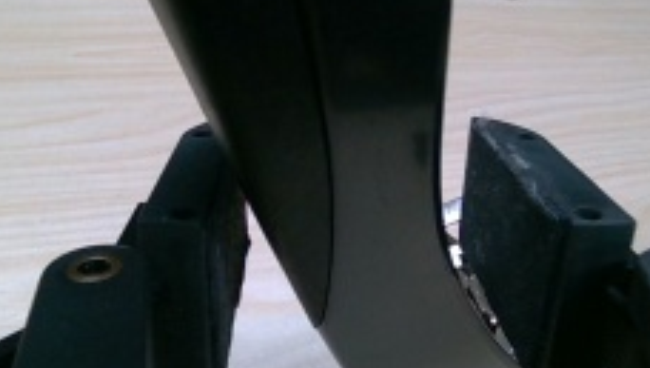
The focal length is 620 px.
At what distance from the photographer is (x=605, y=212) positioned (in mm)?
78

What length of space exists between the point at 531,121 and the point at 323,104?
358mm

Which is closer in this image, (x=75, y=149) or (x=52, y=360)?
(x=52, y=360)

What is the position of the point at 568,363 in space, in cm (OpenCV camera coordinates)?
(3.3, 2.4, 8.3)

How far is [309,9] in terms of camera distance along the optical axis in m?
0.061

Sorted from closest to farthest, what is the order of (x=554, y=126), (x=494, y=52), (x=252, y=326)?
(x=252, y=326), (x=554, y=126), (x=494, y=52)

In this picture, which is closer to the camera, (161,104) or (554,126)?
(161,104)

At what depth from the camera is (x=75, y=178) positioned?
0.279 m

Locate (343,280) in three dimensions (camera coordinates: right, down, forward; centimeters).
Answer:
(0.3, 1.4, 8.9)

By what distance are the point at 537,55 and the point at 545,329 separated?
41.8 centimetres

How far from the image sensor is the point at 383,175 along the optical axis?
7.7cm

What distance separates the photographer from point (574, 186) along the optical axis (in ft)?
0.278

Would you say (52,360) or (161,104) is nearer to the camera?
(52,360)

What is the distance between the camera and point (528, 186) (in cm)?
8.5

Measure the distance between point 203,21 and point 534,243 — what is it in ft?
0.169

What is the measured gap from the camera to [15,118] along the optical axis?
295mm

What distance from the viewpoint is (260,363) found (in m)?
0.238

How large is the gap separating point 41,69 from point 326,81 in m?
0.302

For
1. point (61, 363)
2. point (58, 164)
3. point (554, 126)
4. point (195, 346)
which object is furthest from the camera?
point (554, 126)

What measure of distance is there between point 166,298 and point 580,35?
0.499 metres

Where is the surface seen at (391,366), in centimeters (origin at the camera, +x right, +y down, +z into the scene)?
(1.1, 3.1, 10.7)

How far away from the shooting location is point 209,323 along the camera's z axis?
8.1 centimetres

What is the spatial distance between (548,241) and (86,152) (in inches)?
10.09
